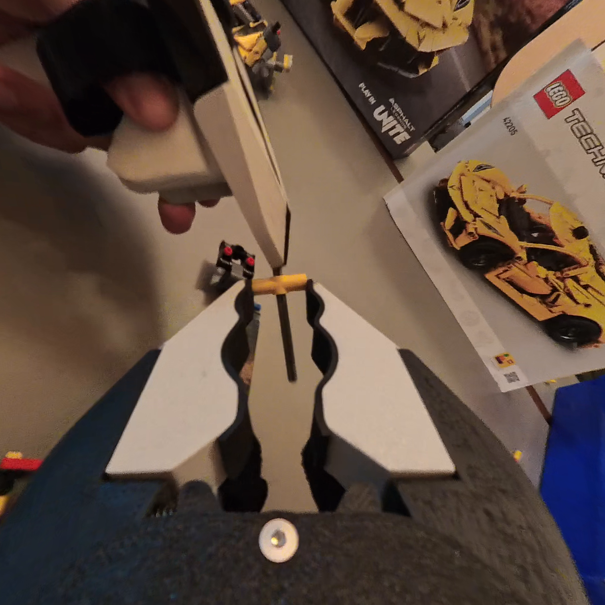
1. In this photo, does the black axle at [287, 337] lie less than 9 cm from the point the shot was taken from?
No
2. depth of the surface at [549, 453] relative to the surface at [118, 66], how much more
~28.5 cm
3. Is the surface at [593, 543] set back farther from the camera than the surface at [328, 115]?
No
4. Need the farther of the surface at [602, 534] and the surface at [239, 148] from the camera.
The surface at [602, 534]
